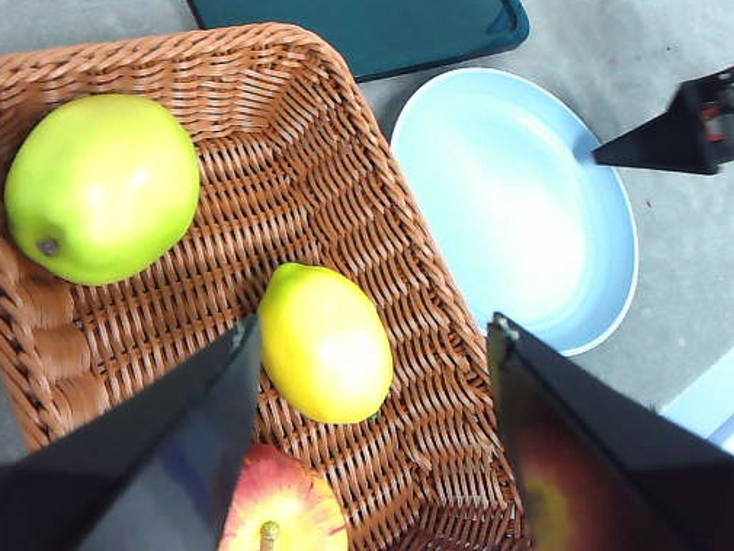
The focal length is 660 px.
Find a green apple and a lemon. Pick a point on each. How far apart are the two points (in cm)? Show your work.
Green apple: pixel (103, 188), depth ≈ 25.4 cm
Lemon: pixel (324, 340), depth ≈ 28.9 cm
Offset in the image plane ≈ 10.5 cm
Depth offset = 28.9 − 25.4 = 3.5 cm
Straight-line distance = √(offset in the image plane² + depth offset²) = √(10.5² + 3.5²) = 11.1 cm
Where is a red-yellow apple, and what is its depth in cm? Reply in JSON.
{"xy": [281, 515], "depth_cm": 24.0}
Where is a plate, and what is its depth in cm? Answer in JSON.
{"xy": [525, 217], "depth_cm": 46.8}
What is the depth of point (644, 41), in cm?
62.2
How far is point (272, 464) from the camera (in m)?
0.251
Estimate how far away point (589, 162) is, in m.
0.506
